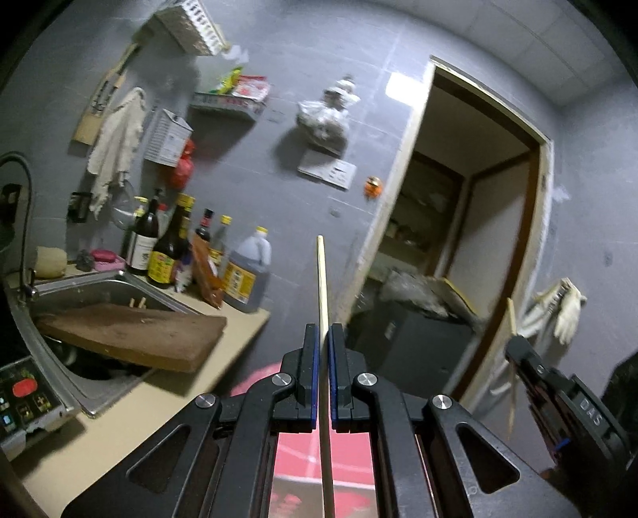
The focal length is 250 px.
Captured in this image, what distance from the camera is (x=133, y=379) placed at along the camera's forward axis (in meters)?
0.252

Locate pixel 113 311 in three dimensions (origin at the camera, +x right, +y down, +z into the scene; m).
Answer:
(-0.469, 0.096, 0.399)

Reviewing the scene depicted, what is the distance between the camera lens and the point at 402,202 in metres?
2.047

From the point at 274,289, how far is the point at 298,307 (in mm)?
97

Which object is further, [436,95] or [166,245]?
[436,95]

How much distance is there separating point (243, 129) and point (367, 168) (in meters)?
0.461

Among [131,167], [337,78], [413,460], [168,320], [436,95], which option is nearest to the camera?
[413,460]

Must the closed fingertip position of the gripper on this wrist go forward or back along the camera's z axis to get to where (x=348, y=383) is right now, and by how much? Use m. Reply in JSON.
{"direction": "back", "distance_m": 0.054}

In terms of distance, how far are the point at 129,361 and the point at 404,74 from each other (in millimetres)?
1182

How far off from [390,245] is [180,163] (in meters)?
1.802

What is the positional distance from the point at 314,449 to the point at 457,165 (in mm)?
2363

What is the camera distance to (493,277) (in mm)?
1206

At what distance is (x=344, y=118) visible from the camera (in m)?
0.665

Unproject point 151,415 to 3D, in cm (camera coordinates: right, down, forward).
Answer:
(-22.0, 19.0, 21.8)

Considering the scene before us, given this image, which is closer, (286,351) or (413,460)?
(413,460)

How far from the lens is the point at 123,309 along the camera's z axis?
0.435 meters

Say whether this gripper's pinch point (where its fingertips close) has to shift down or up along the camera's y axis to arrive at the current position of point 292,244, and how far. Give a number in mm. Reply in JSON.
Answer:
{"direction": "up", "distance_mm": 114}

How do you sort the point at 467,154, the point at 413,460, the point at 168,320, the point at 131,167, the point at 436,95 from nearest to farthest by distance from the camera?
the point at 413,460 → the point at 168,320 → the point at 131,167 → the point at 436,95 → the point at 467,154

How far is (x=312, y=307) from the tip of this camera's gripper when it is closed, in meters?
0.677

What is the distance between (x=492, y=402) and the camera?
0.797 meters

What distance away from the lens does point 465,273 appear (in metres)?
1.579

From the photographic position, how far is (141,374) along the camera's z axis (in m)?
0.269

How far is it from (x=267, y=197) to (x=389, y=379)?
108.6 cm

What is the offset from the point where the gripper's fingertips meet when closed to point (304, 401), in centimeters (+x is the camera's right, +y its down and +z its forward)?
(-0.5, 0.7, -6.2)

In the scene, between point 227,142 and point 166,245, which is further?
point 227,142

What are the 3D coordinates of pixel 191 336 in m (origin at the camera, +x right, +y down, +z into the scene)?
(-0.213, 0.113, 0.355)

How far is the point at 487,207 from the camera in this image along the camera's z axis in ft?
4.852
